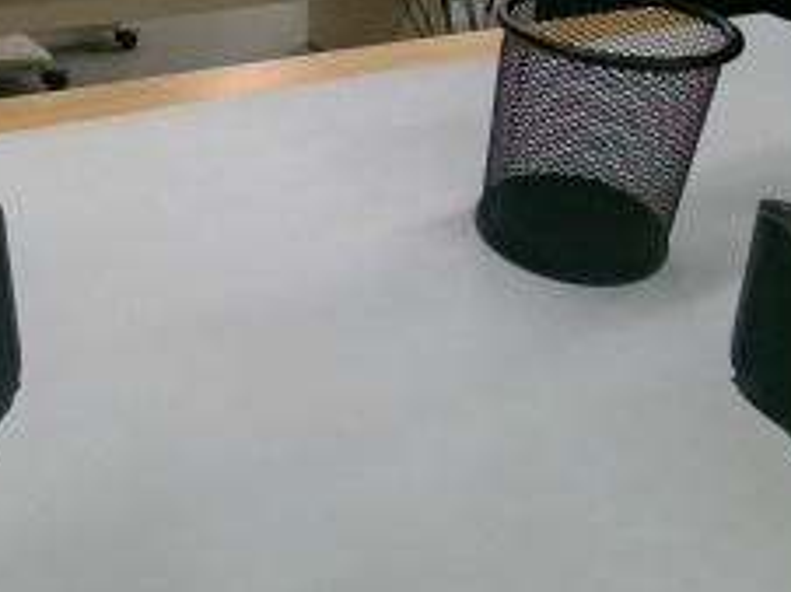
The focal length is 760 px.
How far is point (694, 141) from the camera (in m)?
0.287
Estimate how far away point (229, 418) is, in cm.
23.9
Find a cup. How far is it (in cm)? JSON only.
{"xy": [596, 127], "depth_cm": 27.5}
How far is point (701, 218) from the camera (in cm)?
35.0
